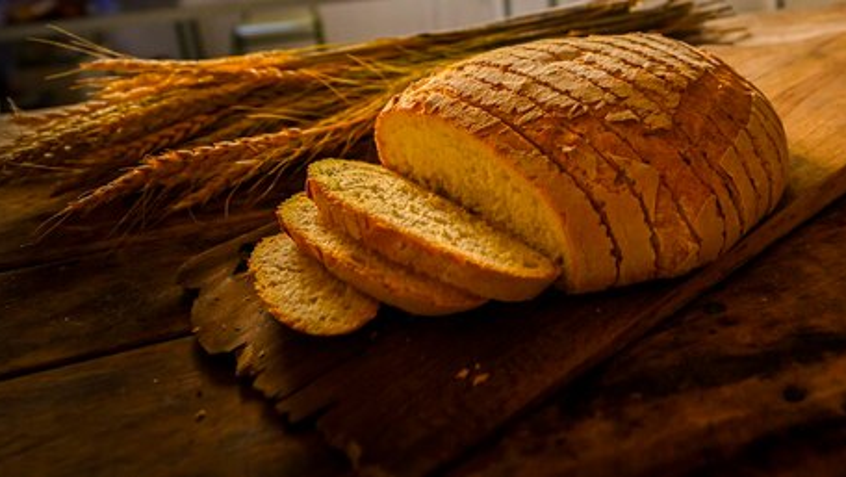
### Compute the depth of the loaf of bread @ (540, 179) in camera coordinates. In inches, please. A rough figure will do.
~23 in

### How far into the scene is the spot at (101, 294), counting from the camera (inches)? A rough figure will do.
~26 in

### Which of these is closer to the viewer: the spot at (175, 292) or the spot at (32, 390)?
the spot at (32, 390)

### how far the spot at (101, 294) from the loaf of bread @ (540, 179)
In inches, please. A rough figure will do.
~11 in

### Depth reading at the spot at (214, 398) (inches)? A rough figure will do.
~22 in

